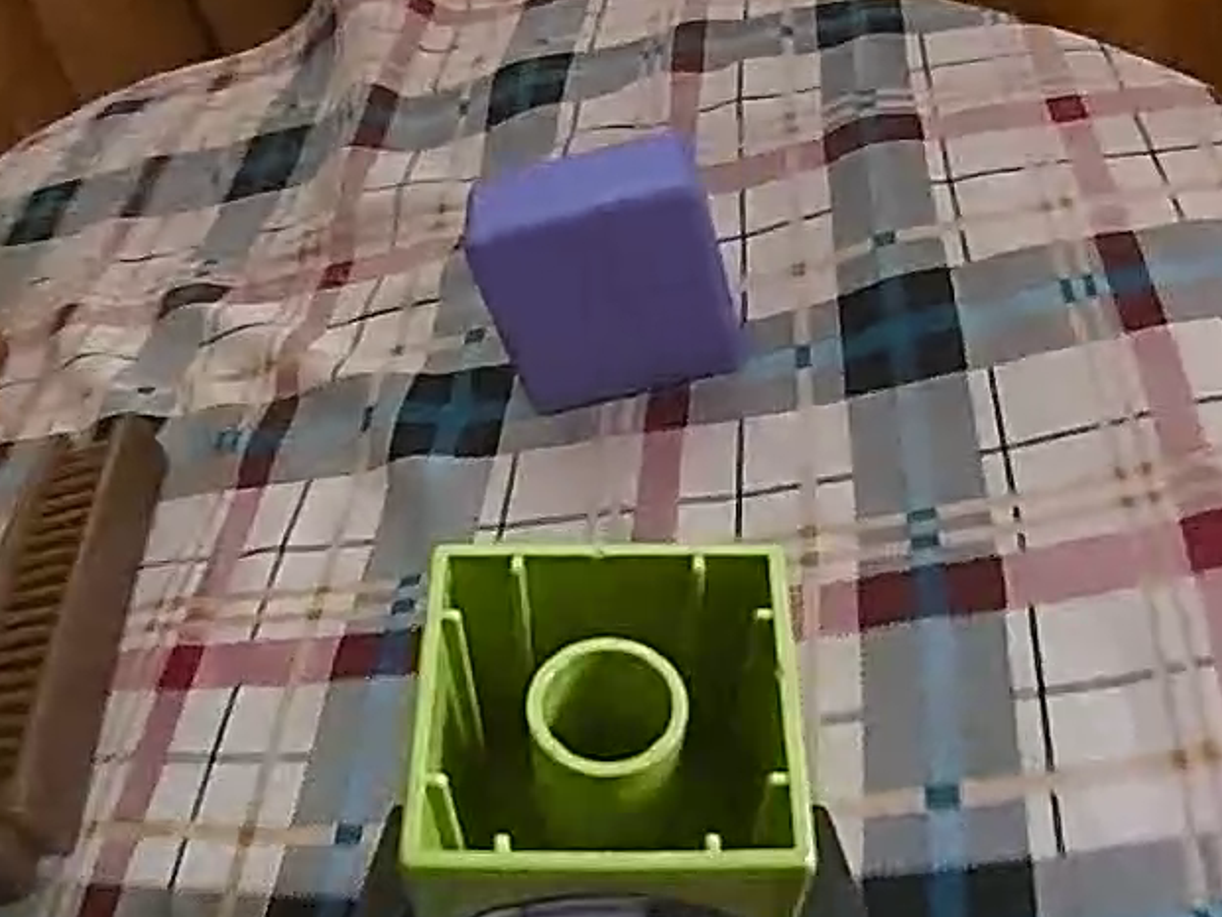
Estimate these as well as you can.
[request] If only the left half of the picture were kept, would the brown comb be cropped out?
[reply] no
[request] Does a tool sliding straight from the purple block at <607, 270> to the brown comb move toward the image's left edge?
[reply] yes
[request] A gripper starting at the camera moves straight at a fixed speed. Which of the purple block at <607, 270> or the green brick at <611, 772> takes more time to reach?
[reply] the purple block
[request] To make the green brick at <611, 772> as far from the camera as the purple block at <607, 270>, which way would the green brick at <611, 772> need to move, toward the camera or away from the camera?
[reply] away from the camera
